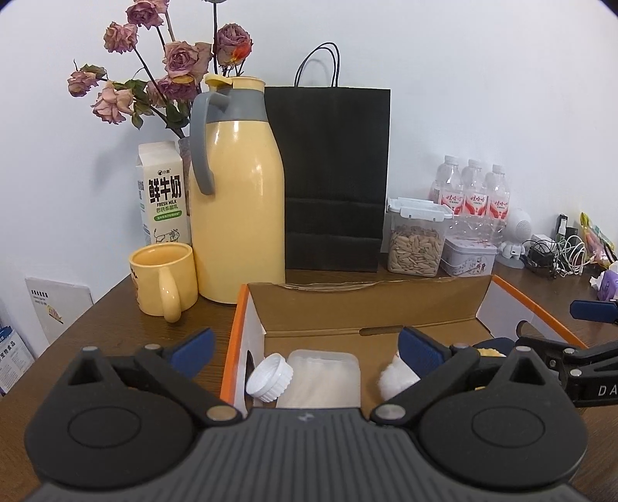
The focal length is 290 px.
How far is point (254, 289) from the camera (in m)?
0.308
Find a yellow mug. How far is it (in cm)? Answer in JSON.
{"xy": [164, 277], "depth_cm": 31.8}
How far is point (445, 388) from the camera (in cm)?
6.8
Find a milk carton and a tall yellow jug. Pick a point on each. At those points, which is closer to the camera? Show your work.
Milk carton: pixel (159, 163), depth ≈ 41.5 cm
Tall yellow jug: pixel (236, 171), depth ≈ 33.9 cm
Depths: 33.9 < 41.5
Closer: tall yellow jug
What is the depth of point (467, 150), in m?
0.542
